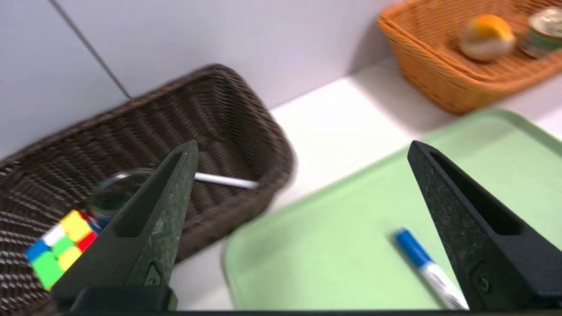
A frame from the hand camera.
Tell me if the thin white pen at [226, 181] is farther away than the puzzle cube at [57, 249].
Yes
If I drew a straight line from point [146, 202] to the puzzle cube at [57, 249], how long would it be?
The distance is about 25.7 centimeters.
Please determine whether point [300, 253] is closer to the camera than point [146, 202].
No
